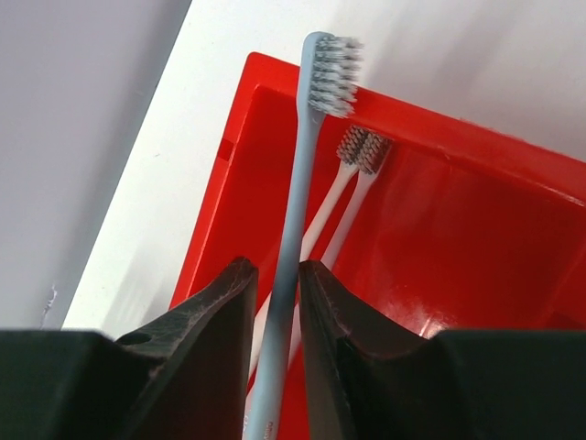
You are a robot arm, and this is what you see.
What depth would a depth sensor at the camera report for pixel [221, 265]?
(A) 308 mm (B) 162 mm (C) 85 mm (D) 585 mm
(B) 162 mm
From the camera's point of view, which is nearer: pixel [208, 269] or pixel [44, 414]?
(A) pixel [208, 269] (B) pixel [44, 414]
(B) pixel [44, 414]
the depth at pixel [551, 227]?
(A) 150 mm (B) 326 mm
(A) 150 mm
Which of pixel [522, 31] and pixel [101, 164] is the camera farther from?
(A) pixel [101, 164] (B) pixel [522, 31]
(A) pixel [101, 164]
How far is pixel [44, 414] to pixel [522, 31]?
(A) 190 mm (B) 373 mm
(A) 190 mm
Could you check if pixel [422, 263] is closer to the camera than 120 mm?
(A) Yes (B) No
(B) No
